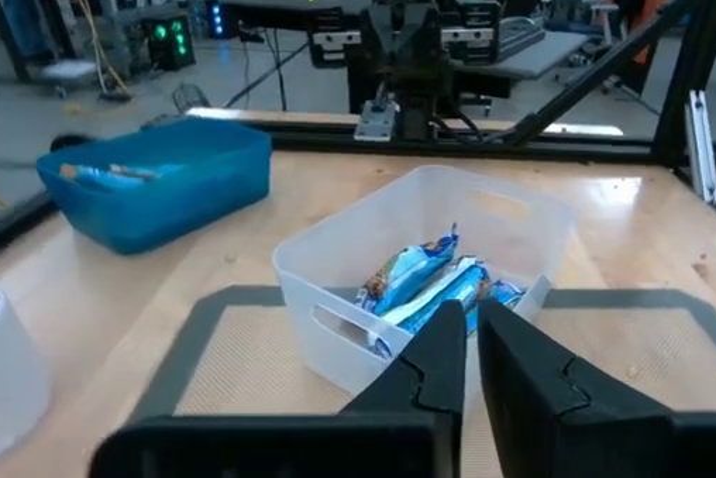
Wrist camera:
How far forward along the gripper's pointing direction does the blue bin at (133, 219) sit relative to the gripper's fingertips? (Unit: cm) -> 27
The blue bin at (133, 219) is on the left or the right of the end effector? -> left
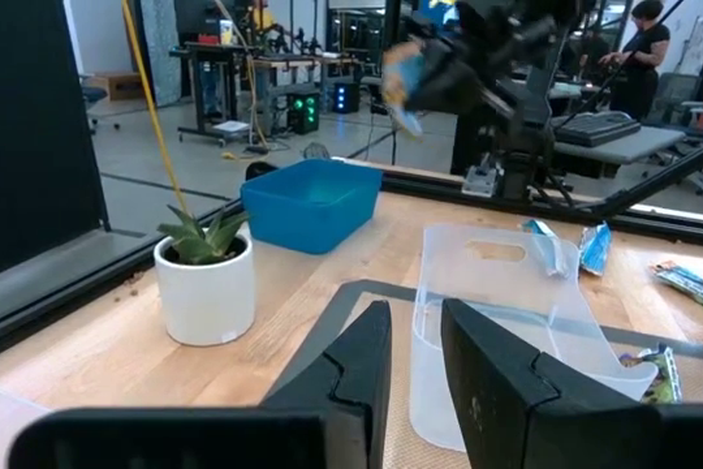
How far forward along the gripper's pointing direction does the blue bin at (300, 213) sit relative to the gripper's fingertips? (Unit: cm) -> 39
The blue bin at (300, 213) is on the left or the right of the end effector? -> left
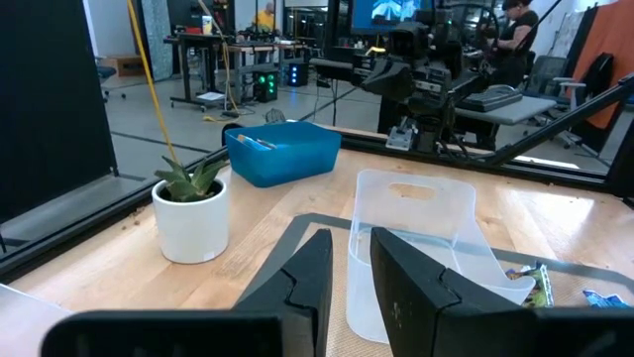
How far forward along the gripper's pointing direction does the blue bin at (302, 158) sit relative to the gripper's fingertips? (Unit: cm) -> 43
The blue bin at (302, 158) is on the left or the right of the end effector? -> left
